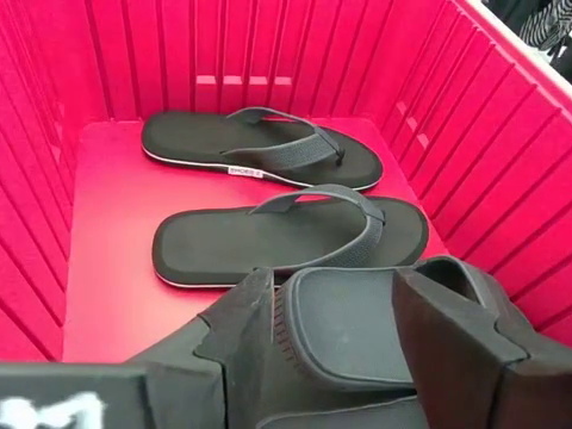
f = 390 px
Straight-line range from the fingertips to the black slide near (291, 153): 323 mm.
